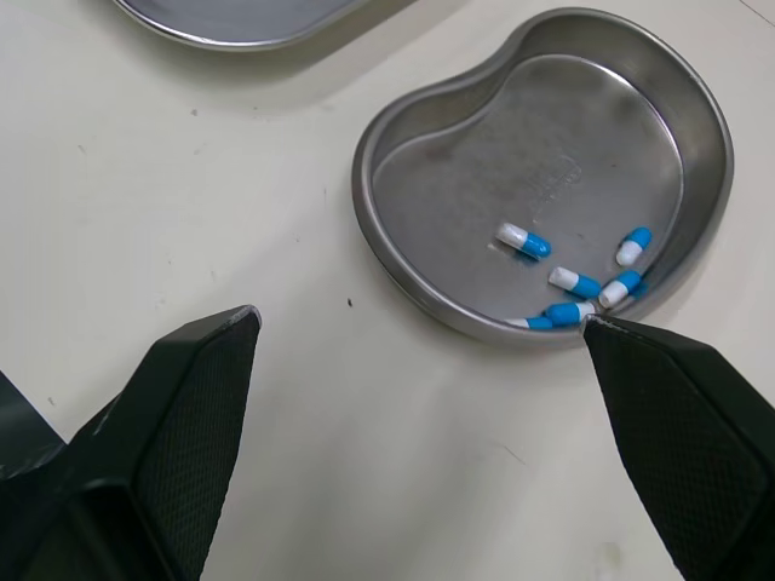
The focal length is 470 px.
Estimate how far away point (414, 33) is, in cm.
20.7
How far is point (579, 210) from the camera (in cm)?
19.0
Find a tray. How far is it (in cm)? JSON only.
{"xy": [585, 136], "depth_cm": 20.3}
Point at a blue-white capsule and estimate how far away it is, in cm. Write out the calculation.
Pixel: (510, 235)
Edges: (499, 228), (550, 254)
Size in the image = √((550 − 499)² + (254 − 228)²) = 57 px
Real size ≈ 2.1 cm
Distance from the camera = focal length × real size / size in the image = 470 × 2.1 / 57 = 17.3 cm
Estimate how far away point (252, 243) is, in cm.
16.1
